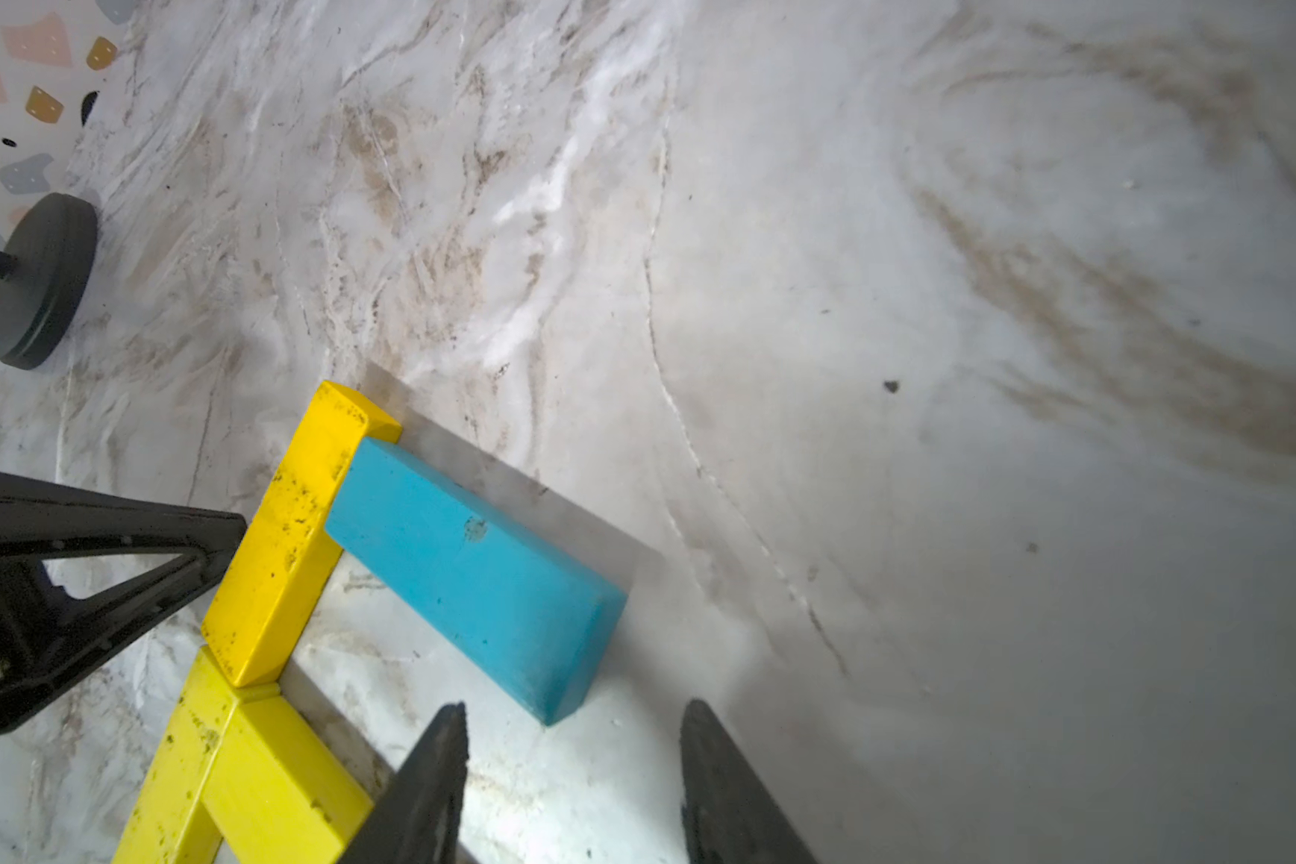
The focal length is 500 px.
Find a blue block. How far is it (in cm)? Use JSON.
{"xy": [502, 592], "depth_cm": 11.7}
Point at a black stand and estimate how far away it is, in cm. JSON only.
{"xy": [39, 274], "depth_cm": 31.3}
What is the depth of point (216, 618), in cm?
16.5
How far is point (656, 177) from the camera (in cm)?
13.8
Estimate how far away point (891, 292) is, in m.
0.105
